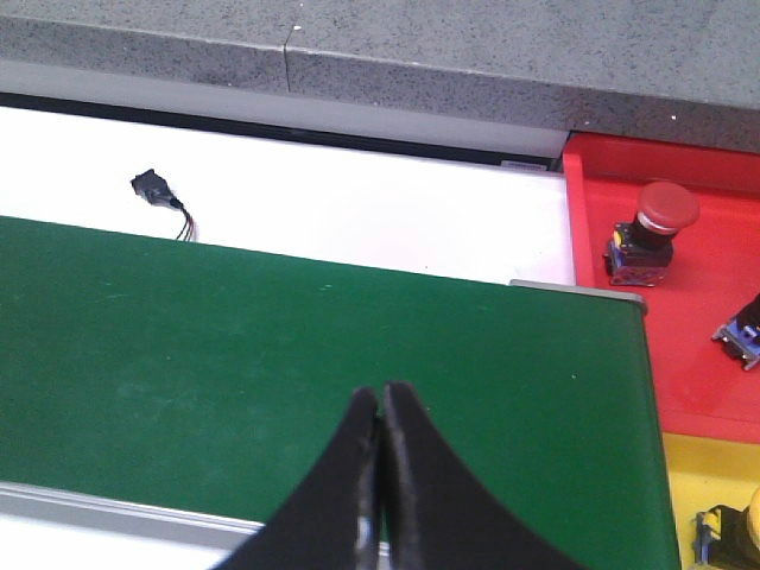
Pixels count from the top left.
The distance from the fingertips to the yellow tray located at x=713, y=476 is 29.6 cm.
The forward distance from the fingertips along the gripper's pointing direction to the red tray located at x=689, y=322 is 25.8 cm.
Horizontally, the red tray located at x=689, y=322 is offset from the gripper to the right.
The axial distance from the jaws to the red button located at x=652, y=229 is 25.4 cm.
In the photo, the green belt located at x=239, y=344 is found to the left of the gripper.
From the hand's current position, the red button located at x=652, y=229 is to the right.
Counting only the direction the gripper points, the green belt located at x=239, y=344 is ahead of the jaw tips by 17.5 cm.
